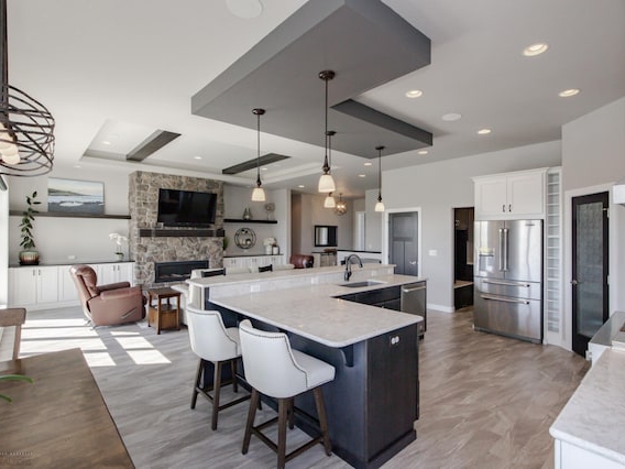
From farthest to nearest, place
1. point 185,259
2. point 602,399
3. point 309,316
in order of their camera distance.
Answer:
point 185,259 > point 309,316 > point 602,399

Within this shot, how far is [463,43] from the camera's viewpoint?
2.54 meters

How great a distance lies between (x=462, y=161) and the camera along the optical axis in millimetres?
6082

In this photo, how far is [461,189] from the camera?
20.0 feet

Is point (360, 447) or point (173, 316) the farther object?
point (173, 316)

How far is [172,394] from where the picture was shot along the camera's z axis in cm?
314

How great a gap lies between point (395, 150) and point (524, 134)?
1.81 metres

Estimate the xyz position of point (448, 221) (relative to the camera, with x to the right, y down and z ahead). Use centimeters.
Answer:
(254, -24, 626)

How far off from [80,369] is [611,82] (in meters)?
4.79

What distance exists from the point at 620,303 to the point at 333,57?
381 cm

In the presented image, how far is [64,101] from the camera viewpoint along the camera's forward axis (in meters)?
3.66

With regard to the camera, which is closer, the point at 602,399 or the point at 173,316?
the point at 602,399

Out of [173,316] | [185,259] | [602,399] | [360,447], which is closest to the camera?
[602,399]

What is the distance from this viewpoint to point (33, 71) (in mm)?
2983

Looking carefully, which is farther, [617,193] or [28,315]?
[28,315]

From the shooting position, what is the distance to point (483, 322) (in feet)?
16.7

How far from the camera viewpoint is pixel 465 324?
5.52m

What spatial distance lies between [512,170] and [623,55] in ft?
9.61

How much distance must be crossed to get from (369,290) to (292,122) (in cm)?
213

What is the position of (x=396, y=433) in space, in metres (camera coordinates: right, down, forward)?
(0.58, 1.37, 2.32)

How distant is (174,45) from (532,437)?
3.95 m

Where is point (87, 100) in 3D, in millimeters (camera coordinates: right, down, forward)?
(-2367, -1408, 3619)

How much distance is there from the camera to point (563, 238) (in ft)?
14.3
